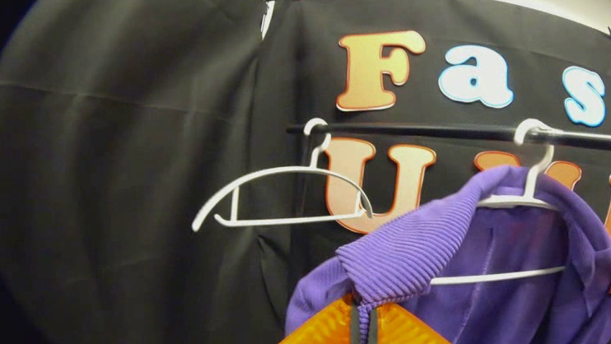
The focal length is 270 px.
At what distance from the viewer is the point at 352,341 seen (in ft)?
0.269

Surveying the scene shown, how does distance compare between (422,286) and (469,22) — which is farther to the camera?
(469,22)

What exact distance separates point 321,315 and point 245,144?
2.587ft

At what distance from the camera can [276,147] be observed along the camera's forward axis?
2.731 ft

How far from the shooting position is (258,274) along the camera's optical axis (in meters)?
0.831

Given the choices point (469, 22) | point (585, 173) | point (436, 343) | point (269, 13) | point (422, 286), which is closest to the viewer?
point (436, 343)

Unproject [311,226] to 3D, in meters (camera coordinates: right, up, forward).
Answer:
(0.015, -0.190, 0.795)

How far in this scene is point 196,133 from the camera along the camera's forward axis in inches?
26.09

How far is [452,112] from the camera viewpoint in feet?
1.975

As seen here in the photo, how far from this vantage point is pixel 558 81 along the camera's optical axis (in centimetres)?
45.8

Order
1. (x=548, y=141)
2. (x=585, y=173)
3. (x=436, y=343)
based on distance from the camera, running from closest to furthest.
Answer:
(x=436, y=343)
(x=548, y=141)
(x=585, y=173)

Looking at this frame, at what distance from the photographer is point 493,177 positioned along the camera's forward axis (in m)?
0.189

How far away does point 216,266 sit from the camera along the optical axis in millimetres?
713

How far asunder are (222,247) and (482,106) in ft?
2.868

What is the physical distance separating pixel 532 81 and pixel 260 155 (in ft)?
2.901

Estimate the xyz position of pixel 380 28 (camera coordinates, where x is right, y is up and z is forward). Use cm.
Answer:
(21.6, 53.5, 71.3)

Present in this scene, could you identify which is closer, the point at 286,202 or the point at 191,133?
the point at 191,133

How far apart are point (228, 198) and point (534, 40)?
1131 mm

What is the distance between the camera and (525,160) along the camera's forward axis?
1.632 feet

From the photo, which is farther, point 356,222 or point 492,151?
point 356,222

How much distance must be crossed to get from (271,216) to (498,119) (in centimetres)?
75.6

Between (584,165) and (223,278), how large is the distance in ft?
3.741

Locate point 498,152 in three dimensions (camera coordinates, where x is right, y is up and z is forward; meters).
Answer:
(0.478, 0.057, 0.527)
